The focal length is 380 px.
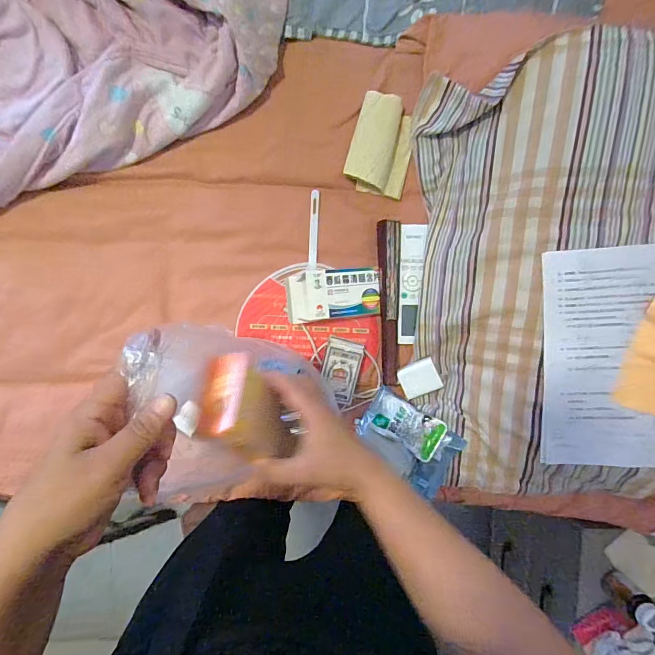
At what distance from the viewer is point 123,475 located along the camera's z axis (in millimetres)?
237

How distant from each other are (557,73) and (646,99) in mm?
117

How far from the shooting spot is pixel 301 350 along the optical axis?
62.4 cm

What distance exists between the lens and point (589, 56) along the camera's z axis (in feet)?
1.690

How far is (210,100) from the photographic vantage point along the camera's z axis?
0.565 metres

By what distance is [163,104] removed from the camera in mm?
563

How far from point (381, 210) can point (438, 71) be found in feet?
0.740

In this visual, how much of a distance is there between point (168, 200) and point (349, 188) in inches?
11.64

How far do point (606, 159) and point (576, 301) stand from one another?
191 millimetres

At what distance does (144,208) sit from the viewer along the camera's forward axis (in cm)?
61.7

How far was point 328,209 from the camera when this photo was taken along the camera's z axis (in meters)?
0.628

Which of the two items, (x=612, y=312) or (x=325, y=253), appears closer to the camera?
(x=612, y=312)

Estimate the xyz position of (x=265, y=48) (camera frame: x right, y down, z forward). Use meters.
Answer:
(-0.091, -0.408, 0.562)

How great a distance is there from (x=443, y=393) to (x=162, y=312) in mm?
477

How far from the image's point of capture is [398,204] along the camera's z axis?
63.2 centimetres

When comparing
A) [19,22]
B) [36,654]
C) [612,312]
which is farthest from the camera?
[19,22]

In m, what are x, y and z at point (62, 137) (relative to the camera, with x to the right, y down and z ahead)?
(-0.378, -0.271, 0.548)

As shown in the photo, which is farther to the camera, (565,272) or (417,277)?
(417,277)

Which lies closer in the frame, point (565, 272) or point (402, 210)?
point (565, 272)

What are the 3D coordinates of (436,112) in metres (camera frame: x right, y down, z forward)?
(0.170, -0.336, 0.597)

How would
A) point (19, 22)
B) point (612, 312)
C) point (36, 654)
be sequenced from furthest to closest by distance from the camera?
point (19, 22)
point (612, 312)
point (36, 654)

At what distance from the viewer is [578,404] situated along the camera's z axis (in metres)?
0.522

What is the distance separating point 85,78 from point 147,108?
8.4 cm
